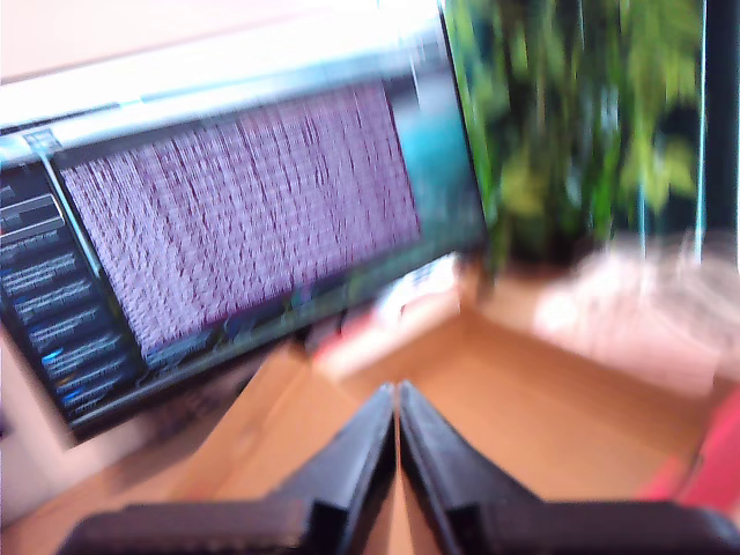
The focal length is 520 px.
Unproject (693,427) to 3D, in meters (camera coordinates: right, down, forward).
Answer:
(0.292, 0.131, 0.496)

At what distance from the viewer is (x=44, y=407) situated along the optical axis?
49.1cm

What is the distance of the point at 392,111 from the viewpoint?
0.617 m

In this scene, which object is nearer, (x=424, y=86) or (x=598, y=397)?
(x=598, y=397)

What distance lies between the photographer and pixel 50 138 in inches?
17.91

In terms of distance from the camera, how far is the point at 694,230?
2.559 ft

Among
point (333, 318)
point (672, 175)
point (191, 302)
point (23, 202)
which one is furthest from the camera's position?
point (672, 175)

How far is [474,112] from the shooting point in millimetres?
752

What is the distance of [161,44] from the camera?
523 mm

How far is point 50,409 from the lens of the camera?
493 millimetres

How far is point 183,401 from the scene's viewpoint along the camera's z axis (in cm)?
67.2

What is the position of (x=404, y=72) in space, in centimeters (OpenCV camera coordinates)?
(2.5, -25.6, 61.9)

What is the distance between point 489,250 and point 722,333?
32.2cm

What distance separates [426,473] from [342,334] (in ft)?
1.748

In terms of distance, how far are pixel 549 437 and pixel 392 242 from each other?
285mm

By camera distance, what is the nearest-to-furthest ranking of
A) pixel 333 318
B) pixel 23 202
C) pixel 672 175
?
pixel 23 202
pixel 333 318
pixel 672 175

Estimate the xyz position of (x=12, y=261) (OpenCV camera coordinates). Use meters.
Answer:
(-0.322, -0.023, 0.456)

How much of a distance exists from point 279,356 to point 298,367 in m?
0.023

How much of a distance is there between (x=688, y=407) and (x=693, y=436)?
1.06 inches

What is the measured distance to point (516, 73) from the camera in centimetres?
76.8

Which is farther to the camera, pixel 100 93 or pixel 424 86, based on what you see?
pixel 424 86

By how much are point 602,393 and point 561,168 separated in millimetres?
400
